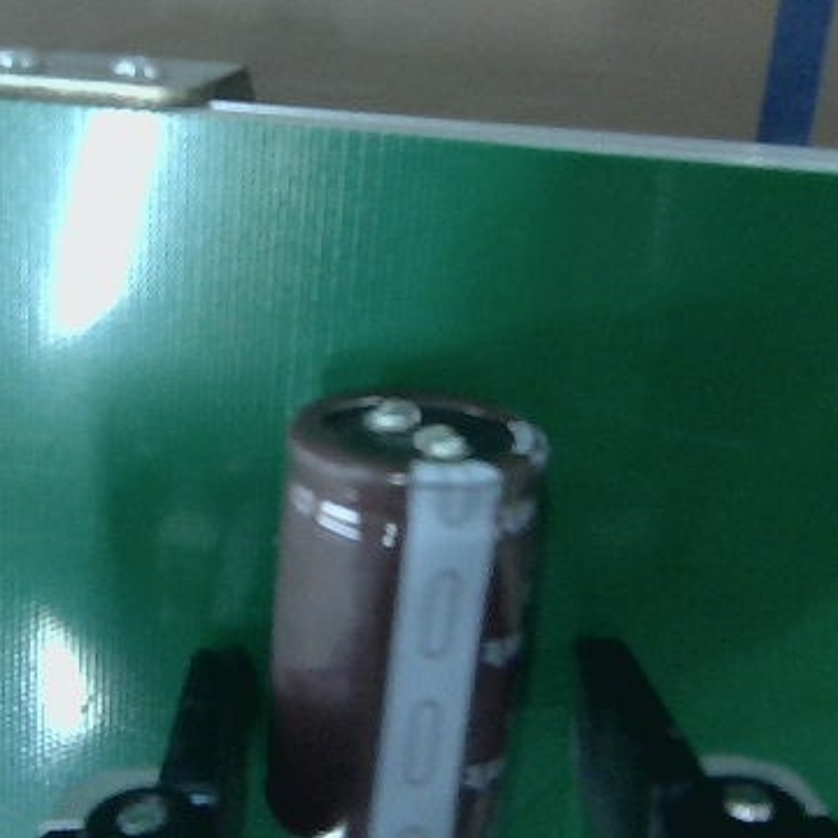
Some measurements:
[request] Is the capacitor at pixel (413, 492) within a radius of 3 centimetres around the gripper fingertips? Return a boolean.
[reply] False
